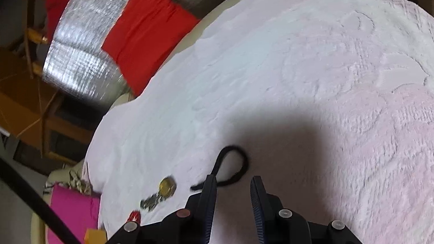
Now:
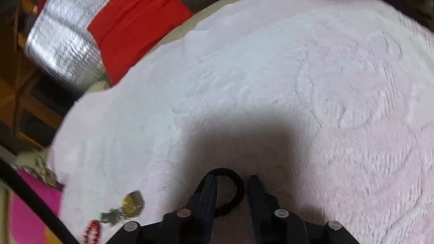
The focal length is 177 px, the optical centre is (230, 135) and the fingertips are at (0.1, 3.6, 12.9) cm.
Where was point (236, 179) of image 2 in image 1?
[242, 152]
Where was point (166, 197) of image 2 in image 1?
[193, 176]
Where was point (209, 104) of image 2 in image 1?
[220, 99]
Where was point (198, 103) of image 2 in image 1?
[211, 99]
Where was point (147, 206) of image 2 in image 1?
[178, 186]
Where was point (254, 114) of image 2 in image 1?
[253, 101]
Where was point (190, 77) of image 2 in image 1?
[203, 79]
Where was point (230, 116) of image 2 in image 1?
[236, 106]
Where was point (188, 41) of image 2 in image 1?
[197, 49]
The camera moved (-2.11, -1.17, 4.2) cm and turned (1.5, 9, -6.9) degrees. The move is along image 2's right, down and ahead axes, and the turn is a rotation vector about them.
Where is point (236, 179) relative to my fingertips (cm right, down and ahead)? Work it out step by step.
Match in image 1: (242, 152)
Lens distortion: small
Corrected for the turn = (242, 152) rotated by (-1.5, -9, 6.9) degrees = (212, 156)
Shift in x = 212 - 236 = -24 px
Pixels from centre = 212 - 230 = -18 px
Depth = (focal length * move right - pixels from centre * move ahead) / shift = (177 * (-2.11) - (-18) * 4.2) / (-24) = (-373.47 - (-75.6)) / (-24) = -297.87 / (-24) = 12.4 cm
Right of the camera = (x - centre x) * depth / focal length = (236 - 230) * 12.4 / 177 = 0.4 cm
Down from the camera = (y - centre y) * depth / focal length = (179 - 135) * 12.4 / 177 = 3.1 cm
Offset = (right, down, depth) - fingertips = (0.4, 3.1, 12.4) - (0.1, 3.6, 12.9) = (0.3, -0.5, -0.5) cm
Would closing now pinch that exact spot? yes
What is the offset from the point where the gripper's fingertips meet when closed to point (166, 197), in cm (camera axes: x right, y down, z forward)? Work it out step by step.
Match in image 1: (193, 176)
Lens distortion: too large to triangulate
Depth by eye ~ 14.4 cm
Right of the camera ~ -5.8 cm
Down from the camera ~ 5.5 cm
Offset = (right, down, depth) - fingertips = (-5.8, 5.5, 14.4) - (0.1, 3.6, 12.9) = (-5.9, 1.9, 1.5) cm
Would closing now pinch that exact spot? no
